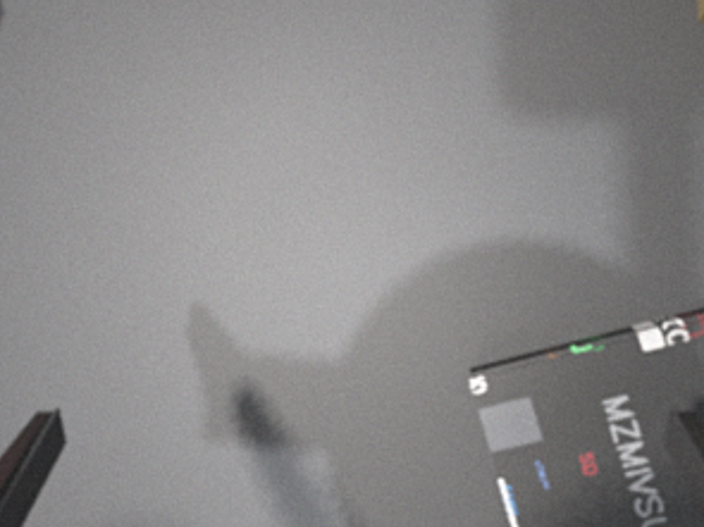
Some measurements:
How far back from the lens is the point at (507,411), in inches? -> 6.0 in from the camera.
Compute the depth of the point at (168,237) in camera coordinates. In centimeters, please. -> Somewhere near 17.8 cm.
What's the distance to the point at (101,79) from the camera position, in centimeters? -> About 18.1 cm.
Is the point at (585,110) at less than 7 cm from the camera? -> no
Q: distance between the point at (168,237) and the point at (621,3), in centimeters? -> 11.6 cm
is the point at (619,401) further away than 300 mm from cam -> no
